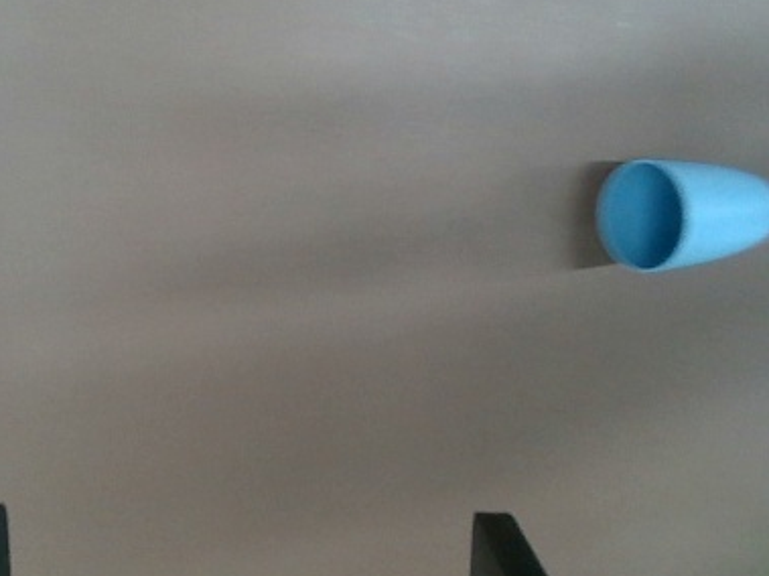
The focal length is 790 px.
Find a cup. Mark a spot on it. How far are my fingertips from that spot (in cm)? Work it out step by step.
Where the fingertips would meet: pixel (241, 555), depth: about 16.4 cm
Cup: pixel (664, 213), depth: about 57.7 cm
Forward = object depth - fingertip depth = 57.7 - 16.4 = 41.3 cm
Right of the fingertips: about 28.6 cm
Down from the fingertips: about -9.5 cm
Total distance = sqrt(forward^2 + right^2 + down^2) = sqrt(41.3^2 + 28.6^2 + (-9.5)^2) = 51.1 cm
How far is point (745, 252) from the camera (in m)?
0.63
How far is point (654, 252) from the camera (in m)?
0.57
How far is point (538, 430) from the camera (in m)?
0.61
